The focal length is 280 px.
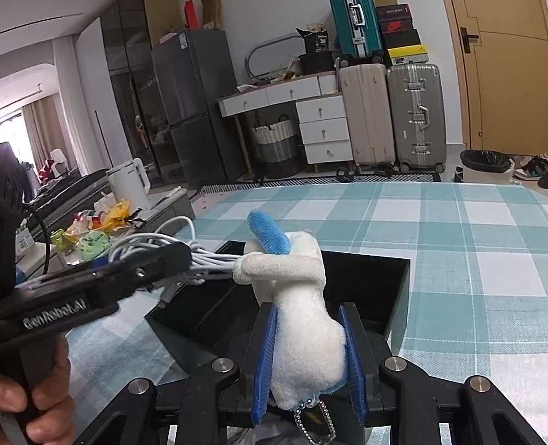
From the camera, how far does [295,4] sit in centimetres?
180.6

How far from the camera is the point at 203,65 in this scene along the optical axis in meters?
2.038

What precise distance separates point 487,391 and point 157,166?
3.232 meters

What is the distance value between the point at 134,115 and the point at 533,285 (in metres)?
3.234

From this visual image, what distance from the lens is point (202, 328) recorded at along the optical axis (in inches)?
9.60

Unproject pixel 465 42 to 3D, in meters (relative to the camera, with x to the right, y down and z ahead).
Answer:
(1.359, -1.409, 1.424)

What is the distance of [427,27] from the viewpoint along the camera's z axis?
1509mm

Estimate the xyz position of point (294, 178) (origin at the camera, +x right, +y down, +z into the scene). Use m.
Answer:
(0.152, -0.334, 2.108)

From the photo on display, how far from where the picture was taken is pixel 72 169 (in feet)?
10.907

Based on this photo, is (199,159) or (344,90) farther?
(199,159)

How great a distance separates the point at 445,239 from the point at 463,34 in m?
2.154

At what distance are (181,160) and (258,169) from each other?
768mm

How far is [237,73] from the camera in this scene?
2.341m

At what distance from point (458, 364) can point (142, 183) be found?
1247 millimetres

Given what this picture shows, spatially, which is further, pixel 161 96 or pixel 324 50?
pixel 161 96

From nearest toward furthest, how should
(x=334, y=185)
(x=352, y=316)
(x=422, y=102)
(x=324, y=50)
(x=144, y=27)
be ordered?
(x=352, y=316) < (x=334, y=185) < (x=422, y=102) < (x=324, y=50) < (x=144, y=27)

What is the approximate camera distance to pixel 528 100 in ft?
4.457

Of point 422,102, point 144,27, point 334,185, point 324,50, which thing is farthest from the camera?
point 144,27

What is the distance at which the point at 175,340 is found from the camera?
18.1cm

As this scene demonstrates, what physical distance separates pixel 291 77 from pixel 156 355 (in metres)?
1.955

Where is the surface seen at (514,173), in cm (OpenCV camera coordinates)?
(145.6, -34.4, 124.9)

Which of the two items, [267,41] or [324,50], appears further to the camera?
[267,41]

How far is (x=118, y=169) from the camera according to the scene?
103.7cm
